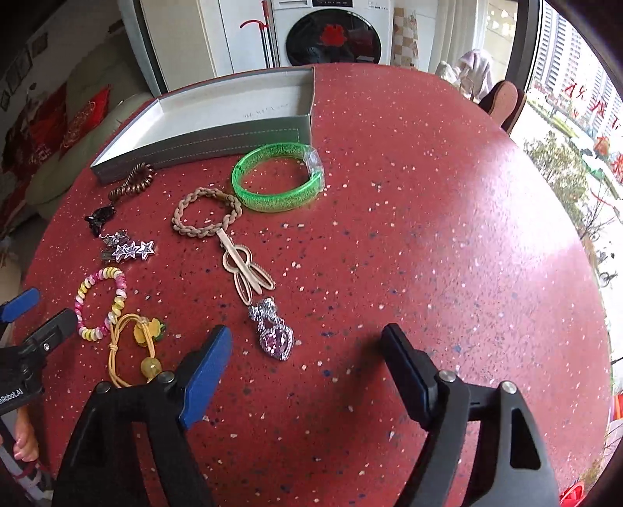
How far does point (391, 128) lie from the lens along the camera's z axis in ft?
0.735

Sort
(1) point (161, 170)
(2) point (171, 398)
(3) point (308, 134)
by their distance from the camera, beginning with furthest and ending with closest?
(1) point (161, 170) > (3) point (308, 134) > (2) point (171, 398)

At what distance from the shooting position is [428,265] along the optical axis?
14.0cm

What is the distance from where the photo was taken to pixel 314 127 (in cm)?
22.9

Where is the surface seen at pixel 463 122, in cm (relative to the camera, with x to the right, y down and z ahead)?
(23.0, -20.8, 24.2)

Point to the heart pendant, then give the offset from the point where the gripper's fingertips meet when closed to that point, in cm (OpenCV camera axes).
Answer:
[275, 333], offset (-1.6, -0.2, -1.0)

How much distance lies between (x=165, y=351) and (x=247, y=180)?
5.78 inches

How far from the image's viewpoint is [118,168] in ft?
0.684

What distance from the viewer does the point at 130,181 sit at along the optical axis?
204 mm

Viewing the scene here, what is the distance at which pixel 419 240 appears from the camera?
0.150m

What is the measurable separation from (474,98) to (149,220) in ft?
3.478

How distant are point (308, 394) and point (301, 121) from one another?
20.2 cm

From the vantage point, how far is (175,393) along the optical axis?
0.208 feet

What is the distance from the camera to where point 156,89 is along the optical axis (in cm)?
75.5

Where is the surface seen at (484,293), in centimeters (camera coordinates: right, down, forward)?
(12.0, 1.8, 12.7)

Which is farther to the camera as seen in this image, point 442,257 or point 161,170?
point 161,170

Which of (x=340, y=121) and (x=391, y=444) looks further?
(x=340, y=121)

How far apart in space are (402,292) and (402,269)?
1.6cm
